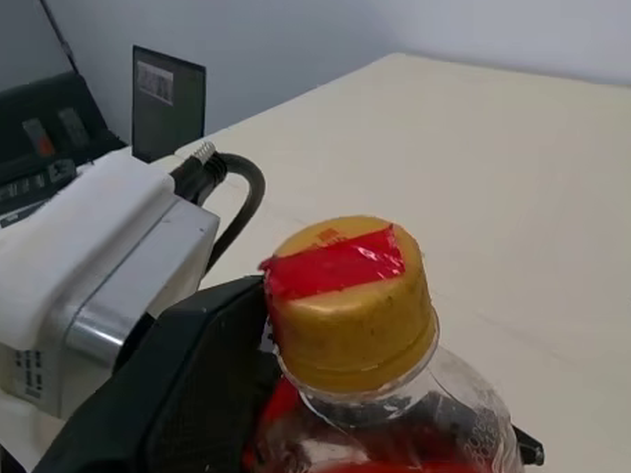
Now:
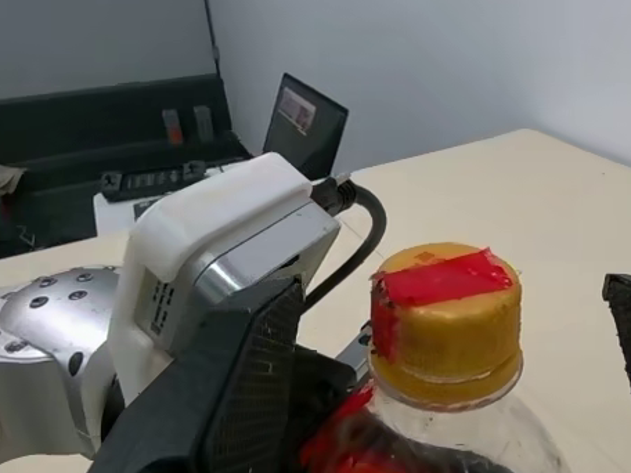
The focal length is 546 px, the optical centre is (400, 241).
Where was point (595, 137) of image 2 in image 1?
[460, 47]
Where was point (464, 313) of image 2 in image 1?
moved
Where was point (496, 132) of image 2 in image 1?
[366, 64]
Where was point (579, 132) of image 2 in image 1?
[443, 45]
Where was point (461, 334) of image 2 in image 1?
moved
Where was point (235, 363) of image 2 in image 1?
on the gripper
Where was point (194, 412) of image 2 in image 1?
on the gripper
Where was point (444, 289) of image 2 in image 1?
moved
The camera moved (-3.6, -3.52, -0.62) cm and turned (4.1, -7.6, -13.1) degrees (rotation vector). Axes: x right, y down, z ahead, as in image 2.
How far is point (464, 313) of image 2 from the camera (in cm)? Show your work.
Match in image 1: it moved, so can't triangulate
Depth by eye ≈ 9.2 cm
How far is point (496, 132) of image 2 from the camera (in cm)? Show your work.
Match in image 1: (366, 64)
Lens distortion: small
With the camera's turn undone = (366, 64) rotated by (-4.1, 7.6, 13.1) degrees = (474, 110)
Shift in x = 474 - 496 = -22 px
Pixels from centre = 474 - 400 = 74 px
Depth = (focal length · move right - pixels from centre · move ahead) / shift = (546 · (-3.6) - 74 · (-0.62)) / (-22) = (-1965.6 - (-45.88)) / (-22) = -1919.72 / (-22) = 87.3 cm
